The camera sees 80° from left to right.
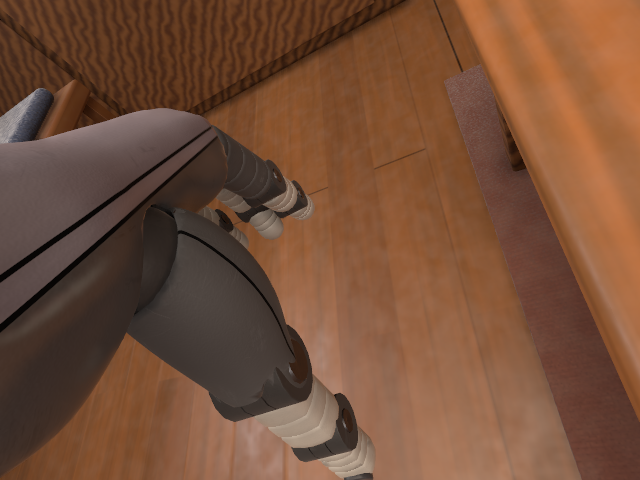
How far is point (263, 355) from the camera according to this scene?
0.289ft

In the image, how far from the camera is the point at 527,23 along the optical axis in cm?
41.5

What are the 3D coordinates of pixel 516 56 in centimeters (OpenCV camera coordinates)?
(20.5, -19.2, 40.2)

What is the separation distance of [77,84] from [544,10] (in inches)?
42.79

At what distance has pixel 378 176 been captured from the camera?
1008 mm

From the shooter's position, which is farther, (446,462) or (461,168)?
(461,168)

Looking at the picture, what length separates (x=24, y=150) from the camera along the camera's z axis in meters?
0.060

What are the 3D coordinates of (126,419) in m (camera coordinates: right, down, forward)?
(-0.533, 0.494, 1.060)

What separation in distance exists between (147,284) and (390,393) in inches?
29.51

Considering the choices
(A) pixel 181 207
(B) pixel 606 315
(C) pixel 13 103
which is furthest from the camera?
(C) pixel 13 103

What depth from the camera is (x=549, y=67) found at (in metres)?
0.376

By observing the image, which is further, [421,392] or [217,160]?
[421,392]

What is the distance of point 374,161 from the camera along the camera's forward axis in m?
1.039

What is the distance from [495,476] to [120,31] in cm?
161.9

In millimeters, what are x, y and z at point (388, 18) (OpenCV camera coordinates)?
(233, -752, 1307)

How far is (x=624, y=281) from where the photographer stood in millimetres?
267

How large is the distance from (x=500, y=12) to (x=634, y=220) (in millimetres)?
296

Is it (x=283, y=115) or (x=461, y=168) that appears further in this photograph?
(x=283, y=115)

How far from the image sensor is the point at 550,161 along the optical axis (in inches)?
13.09

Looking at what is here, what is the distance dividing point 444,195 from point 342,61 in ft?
2.324

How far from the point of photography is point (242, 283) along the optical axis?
0.268 feet

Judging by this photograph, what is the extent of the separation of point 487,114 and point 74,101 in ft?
3.412

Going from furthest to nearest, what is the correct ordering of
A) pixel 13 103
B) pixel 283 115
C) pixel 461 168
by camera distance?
1. pixel 13 103
2. pixel 283 115
3. pixel 461 168
